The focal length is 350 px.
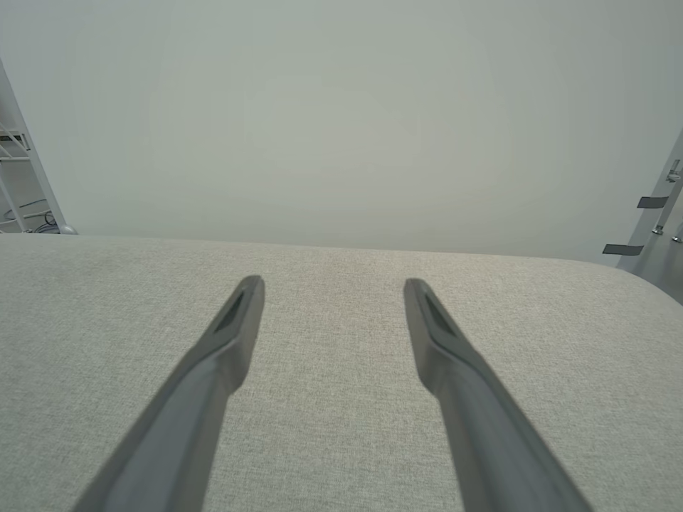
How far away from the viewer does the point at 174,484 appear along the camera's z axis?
0.053m

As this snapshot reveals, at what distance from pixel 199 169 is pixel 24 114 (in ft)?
1.228

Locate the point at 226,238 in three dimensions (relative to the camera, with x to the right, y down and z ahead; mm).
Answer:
(-244, -37, 728)

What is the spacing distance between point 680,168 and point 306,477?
714mm

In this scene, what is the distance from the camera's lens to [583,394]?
0.885 ft

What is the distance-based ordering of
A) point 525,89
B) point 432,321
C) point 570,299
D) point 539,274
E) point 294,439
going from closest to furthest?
point 432,321
point 294,439
point 570,299
point 539,274
point 525,89

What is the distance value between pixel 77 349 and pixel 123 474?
0.305 meters

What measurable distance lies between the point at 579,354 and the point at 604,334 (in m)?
0.050

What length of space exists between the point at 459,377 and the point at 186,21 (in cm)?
65.3

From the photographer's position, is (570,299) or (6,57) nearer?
(570,299)

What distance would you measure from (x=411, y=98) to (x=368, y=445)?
1.637 feet

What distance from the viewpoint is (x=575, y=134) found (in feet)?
1.809

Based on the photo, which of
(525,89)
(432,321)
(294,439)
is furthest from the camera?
(525,89)

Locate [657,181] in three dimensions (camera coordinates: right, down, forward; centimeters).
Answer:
(50.8, -12.0, 57.3)

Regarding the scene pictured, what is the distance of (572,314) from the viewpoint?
0.356 m

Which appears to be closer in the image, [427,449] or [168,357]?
[427,449]

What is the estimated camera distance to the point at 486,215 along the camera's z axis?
0.636 m

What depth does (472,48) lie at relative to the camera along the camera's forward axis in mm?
506

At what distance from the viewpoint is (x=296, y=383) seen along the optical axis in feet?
0.862

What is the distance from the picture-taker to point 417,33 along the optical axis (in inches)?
19.79

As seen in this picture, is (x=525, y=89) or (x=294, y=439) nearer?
(x=294, y=439)

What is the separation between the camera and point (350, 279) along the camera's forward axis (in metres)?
0.394

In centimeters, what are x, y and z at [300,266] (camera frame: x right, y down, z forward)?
(-4.9, 1.3, 41.9)
